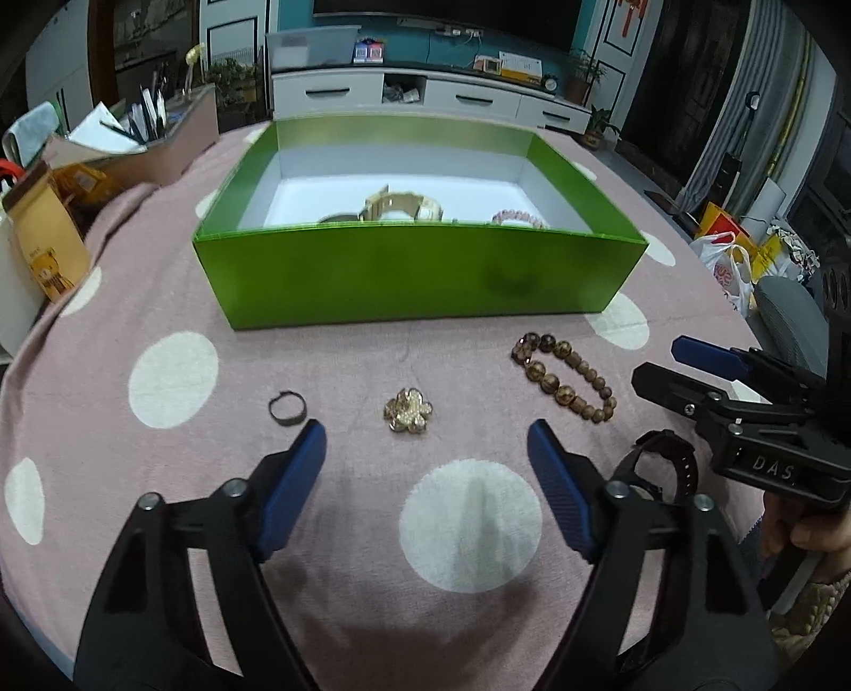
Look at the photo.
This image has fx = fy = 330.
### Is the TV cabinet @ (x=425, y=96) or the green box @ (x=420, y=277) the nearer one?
the green box

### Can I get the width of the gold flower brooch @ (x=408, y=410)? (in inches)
roughly 0.9 inches

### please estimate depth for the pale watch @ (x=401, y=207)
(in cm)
roughly 24.9 centimetres

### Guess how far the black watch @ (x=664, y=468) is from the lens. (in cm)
roughly 16.1 centimetres

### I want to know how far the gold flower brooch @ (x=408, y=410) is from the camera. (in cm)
roughly 15.7 centimetres

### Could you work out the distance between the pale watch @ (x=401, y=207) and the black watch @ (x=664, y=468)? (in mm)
roughly 276 millimetres

